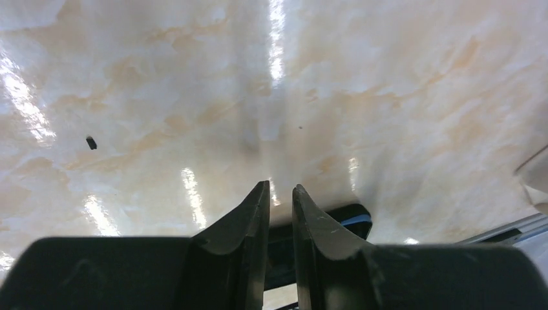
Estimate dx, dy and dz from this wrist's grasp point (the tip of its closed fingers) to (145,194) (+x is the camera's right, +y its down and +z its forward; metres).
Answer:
(-0.075, 0.003, 0.008)

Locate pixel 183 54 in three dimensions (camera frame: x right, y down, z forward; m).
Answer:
(-0.041, -0.043, 0.119)

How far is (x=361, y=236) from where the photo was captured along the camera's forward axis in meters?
0.238

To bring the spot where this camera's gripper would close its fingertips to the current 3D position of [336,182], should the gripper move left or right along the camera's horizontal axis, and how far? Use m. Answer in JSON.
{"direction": "right", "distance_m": 0.043}

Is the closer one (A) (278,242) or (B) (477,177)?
(A) (278,242)

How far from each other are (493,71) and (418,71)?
7.0 centimetres

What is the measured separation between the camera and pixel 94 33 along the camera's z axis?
104mm

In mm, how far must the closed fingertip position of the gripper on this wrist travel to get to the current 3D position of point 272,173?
33

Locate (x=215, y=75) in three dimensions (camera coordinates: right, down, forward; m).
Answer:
(-0.029, -0.037, 0.129)

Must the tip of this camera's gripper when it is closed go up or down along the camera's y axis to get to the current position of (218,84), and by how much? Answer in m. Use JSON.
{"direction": "up", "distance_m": 0.053}

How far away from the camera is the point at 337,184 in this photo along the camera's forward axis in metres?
0.212

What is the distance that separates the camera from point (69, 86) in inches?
4.39

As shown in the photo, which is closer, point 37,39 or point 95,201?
point 37,39

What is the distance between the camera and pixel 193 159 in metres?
0.154

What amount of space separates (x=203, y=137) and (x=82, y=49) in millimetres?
63

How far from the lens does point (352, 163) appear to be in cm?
20.3

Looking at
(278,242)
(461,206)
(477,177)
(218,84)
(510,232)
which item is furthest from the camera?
(510,232)

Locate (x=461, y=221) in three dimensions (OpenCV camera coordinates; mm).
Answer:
(229, 83, 346)

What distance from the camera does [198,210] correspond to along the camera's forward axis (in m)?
0.179

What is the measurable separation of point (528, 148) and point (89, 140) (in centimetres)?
38.3

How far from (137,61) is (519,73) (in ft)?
0.842

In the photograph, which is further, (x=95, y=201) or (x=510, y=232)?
(x=510, y=232)

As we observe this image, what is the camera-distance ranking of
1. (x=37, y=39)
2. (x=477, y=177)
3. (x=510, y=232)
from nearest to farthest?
(x=37, y=39) → (x=477, y=177) → (x=510, y=232)

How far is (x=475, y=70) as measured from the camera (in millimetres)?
188

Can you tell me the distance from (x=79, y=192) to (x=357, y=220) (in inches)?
7.38

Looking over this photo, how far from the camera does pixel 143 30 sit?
108 millimetres
